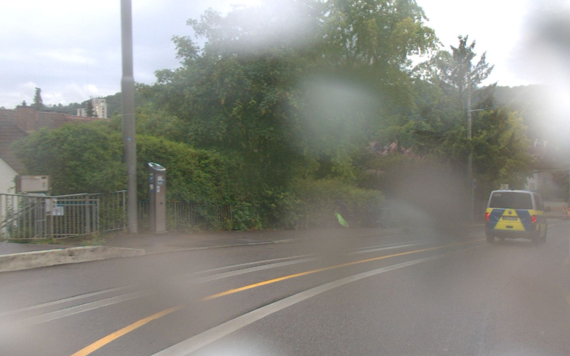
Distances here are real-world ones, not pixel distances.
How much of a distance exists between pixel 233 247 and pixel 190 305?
7.80 meters

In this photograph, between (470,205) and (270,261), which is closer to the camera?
(270,261)

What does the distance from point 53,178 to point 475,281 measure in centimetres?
1021

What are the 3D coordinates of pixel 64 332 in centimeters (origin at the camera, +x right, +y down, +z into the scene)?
(-215, 144, 626)

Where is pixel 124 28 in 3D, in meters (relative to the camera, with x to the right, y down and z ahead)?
(-4.07, -3.61, 16.31)

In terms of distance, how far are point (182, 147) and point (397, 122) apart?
22119 millimetres

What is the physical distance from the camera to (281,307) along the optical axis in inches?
318

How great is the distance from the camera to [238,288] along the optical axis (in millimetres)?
9365

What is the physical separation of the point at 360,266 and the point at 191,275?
3828 millimetres

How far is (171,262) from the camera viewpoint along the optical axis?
12092 millimetres

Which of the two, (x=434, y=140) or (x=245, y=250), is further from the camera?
(x=434, y=140)

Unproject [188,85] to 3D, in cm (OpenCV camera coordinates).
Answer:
(-370, -339, 2464)

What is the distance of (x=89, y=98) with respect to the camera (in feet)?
205

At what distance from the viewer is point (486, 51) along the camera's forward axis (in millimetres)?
51694

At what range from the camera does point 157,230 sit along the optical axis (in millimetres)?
16743

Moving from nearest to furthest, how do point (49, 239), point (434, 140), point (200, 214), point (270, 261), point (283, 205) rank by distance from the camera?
1. point (270, 261)
2. point (49, 239)
3. point (200, 214)
4. point (283, 205)
5. point (434, 140)

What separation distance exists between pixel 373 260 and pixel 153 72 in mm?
13027

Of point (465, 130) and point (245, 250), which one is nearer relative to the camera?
point (245, 250)

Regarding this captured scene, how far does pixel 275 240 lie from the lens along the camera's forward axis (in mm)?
18307

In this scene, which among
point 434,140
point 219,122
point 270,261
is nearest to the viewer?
point 270,261

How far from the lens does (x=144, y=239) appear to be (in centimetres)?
1575

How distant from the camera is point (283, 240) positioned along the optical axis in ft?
61.5

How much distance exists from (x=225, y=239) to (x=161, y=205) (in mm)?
1928
